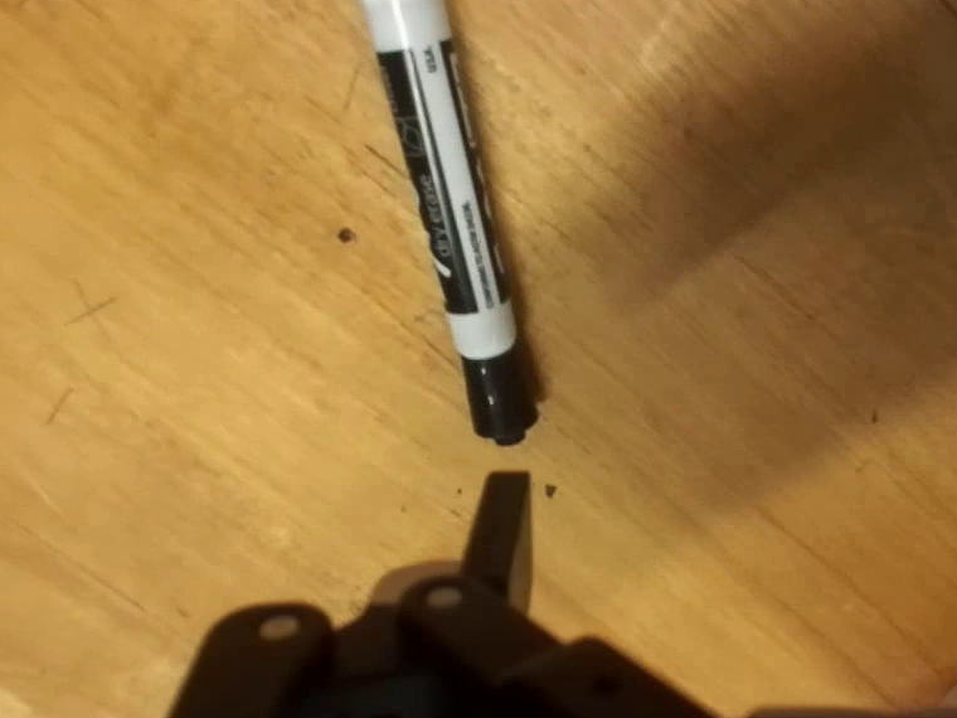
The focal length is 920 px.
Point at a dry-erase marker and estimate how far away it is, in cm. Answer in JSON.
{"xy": [447, 171], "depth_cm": 21.6}
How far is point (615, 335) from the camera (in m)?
0.249
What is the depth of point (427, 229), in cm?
22.6
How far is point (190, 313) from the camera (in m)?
0.264
